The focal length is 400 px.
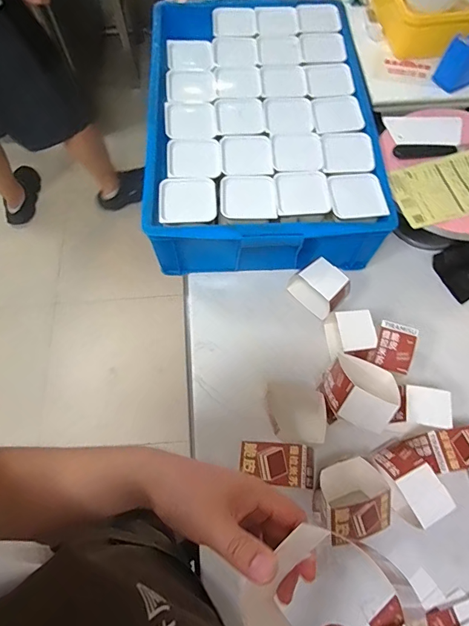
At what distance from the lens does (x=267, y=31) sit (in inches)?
34.55

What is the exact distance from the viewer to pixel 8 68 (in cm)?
121.9

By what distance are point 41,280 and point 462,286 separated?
1686mm

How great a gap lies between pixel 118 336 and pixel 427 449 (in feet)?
4.22

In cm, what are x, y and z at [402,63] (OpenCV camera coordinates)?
(35.2, -52.3, 83.8)

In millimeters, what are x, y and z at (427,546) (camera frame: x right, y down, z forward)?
(298, 361, 602)

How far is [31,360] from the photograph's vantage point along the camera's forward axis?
1741 millimetres

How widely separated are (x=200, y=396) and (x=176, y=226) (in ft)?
0.96

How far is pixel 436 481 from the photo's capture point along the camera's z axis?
1.874 ft

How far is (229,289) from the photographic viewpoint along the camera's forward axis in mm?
791

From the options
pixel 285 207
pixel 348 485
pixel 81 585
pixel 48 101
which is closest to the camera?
pixel 81 585

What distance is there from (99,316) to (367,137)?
1308 millimetres

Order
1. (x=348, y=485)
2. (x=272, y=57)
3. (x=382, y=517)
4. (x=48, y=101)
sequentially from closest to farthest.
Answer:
1. (x=382, y=517)
2. (x=348, y=485)
3. (x=272, y=57)
4. (x=48, y=101)

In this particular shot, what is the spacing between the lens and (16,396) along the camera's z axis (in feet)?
5.52

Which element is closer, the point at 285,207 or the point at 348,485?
the point at 348,485

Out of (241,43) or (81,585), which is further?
(241,43)

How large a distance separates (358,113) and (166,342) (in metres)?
1.05

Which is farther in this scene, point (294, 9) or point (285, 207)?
point (294, 9)

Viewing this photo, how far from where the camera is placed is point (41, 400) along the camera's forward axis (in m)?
1.64

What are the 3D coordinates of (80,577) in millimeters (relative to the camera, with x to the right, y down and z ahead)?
(-109, 189, 284)

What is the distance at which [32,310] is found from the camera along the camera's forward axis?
1828 mm

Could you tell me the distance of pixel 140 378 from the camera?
4.947ft

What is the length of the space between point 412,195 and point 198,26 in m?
0.60
